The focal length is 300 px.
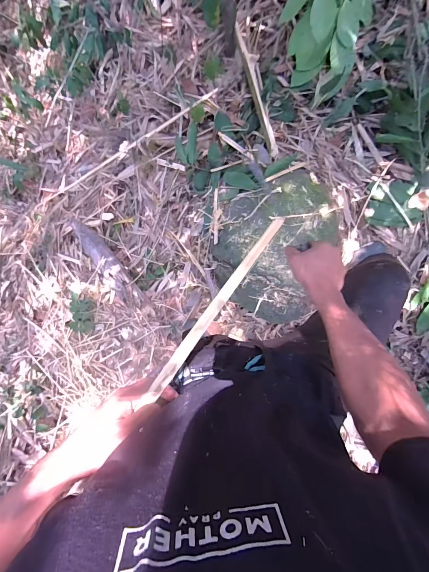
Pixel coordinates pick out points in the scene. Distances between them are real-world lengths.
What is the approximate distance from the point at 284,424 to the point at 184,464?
0.115 m

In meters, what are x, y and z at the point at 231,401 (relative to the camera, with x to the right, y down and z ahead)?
(0.019, 0.129, 0.339)

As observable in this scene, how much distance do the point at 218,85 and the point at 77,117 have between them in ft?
3.085

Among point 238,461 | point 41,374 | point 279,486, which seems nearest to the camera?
point 279,486

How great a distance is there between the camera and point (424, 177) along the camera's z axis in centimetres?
84.8

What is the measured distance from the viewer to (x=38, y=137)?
198.1 cm

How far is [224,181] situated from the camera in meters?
1.152

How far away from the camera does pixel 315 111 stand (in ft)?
3.911

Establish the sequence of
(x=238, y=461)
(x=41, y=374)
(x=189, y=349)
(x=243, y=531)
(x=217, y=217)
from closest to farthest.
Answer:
(x=243, y=531) < (x=238, y=461) < (x=189, y=349) < (x=217, y=217) < (x=41, y=374)

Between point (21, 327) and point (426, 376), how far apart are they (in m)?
1.783

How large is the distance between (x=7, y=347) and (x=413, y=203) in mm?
1848

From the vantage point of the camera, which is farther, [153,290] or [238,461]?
[153,290]

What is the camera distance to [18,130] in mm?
2161

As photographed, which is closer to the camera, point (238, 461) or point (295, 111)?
point (238, 461)

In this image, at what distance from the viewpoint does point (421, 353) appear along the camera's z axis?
3.790 ft

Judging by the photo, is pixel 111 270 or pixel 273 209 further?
pixel 111 270

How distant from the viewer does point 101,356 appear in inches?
57.91

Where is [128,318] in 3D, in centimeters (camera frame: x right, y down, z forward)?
(-40.9, 15.5, 143.5)

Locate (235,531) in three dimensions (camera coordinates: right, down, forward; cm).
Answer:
(1.2, 14.3, 17.6)

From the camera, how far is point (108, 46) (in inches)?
58.32

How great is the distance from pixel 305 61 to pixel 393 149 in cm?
48.6

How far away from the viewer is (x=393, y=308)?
2.000 ft

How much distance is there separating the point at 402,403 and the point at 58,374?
5.008 feet
